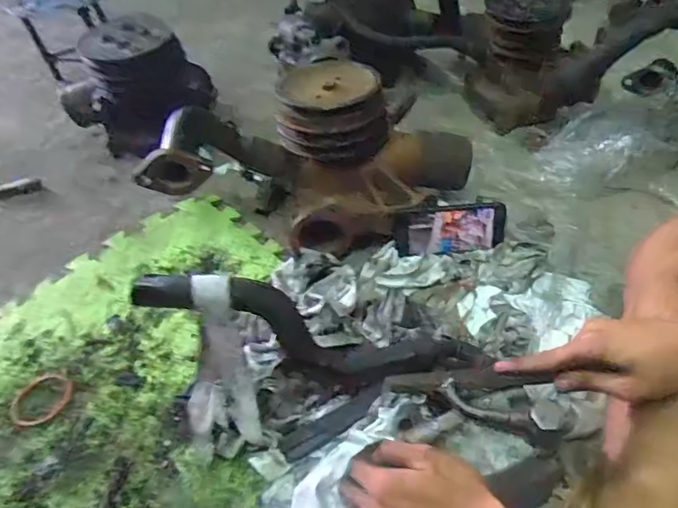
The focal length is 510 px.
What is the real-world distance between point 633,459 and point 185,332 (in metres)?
0.55

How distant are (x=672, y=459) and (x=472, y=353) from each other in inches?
8.42

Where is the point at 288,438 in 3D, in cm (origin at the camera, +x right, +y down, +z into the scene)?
(-5.2, 20.0, 55.9)

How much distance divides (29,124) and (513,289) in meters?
1.03

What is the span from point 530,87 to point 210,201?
588 millimetres

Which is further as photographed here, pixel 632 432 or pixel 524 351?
pixel 524 351

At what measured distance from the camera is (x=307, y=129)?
68.8 centimetres

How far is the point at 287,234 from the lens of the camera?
811 mm

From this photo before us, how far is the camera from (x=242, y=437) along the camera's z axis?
0.56 m

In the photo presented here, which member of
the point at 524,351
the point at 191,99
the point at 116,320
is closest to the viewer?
the point at 524,351

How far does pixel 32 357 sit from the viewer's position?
2.336ft

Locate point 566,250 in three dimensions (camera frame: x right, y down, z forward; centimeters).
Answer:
(32.6, -0.5, 69.4)

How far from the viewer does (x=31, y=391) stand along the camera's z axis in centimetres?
67.2

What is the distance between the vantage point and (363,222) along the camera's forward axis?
723mm

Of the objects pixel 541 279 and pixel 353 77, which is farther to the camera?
pixel 353 77

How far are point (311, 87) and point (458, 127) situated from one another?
1.196 feet

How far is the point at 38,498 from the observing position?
22.83 inches

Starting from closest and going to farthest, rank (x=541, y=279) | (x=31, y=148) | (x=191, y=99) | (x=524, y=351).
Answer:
(x=524, y=351) < (x=541, y=279) < (x=191, y=99) < (x=31, y=148)

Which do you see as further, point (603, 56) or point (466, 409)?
point (603, 56)

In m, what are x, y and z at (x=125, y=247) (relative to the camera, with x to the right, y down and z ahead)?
(-0.315, -0.010, 0.812)

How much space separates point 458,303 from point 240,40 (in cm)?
96.8

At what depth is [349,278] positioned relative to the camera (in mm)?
692

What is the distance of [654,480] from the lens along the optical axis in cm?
39.5
